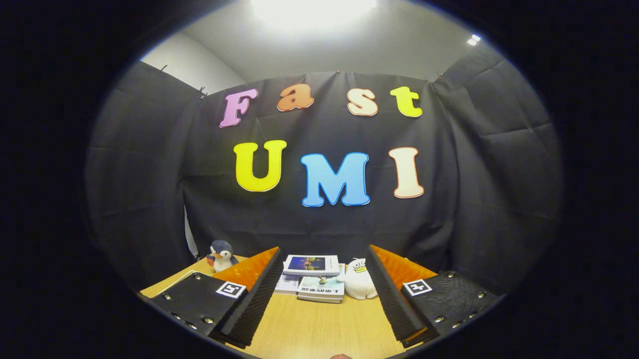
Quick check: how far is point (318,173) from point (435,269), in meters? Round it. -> 1.03 m
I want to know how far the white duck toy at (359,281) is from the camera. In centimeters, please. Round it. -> 48 cm
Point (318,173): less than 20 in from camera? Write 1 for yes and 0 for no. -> 0
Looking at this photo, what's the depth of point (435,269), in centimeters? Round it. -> 73 cm
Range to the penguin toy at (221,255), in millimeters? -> 534 mm
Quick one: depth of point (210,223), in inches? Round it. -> 36 in
